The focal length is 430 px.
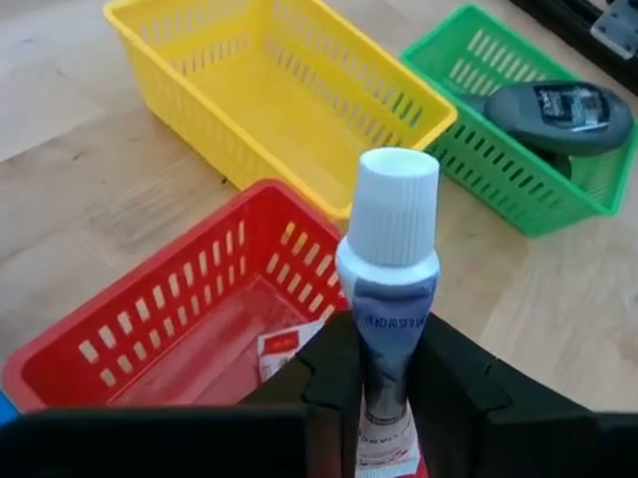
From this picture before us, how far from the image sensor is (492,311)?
243 mm

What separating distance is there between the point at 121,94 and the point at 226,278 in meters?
0.135

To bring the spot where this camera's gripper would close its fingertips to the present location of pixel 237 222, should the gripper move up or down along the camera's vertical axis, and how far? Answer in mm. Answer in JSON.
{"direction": "up", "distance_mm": 27}

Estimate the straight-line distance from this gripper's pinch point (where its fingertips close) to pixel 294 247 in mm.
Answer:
85

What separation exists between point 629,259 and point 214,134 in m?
0.293

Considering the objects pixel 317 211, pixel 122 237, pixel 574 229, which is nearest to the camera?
pixel 317 211

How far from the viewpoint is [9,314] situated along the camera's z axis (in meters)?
0.181

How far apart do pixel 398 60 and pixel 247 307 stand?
6.17 inches

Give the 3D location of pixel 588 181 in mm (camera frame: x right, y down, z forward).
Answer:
(180, -39, 277)

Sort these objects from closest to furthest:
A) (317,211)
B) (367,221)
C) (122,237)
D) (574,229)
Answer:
(367,221), (317,211), (122,237), (574,229)

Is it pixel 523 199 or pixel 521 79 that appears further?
pixel 521 79

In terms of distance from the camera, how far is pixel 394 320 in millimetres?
79

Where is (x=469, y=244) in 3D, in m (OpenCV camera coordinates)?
(0.094, 0.004, 0.263)

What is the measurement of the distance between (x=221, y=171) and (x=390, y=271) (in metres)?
0.176

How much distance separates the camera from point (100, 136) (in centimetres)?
23.2

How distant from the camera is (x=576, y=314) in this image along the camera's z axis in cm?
25.8

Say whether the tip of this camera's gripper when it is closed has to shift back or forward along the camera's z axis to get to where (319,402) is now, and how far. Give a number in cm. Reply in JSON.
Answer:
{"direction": "back", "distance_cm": 4.9}

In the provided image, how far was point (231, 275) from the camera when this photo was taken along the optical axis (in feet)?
0.635

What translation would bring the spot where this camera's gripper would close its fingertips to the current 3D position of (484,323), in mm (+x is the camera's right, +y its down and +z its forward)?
(78, 28, 129)

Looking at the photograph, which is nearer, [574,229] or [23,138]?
[23,138]

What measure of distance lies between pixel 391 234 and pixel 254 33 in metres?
0.245

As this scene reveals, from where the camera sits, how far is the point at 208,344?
0.628ft

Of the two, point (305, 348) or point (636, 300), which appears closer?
point (305, 348)

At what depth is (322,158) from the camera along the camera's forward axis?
263 millimetres

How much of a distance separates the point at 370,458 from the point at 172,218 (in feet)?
0.528

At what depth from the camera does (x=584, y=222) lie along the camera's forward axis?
30.2 cm

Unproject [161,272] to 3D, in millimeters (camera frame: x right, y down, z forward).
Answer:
(-54, 12, 152)
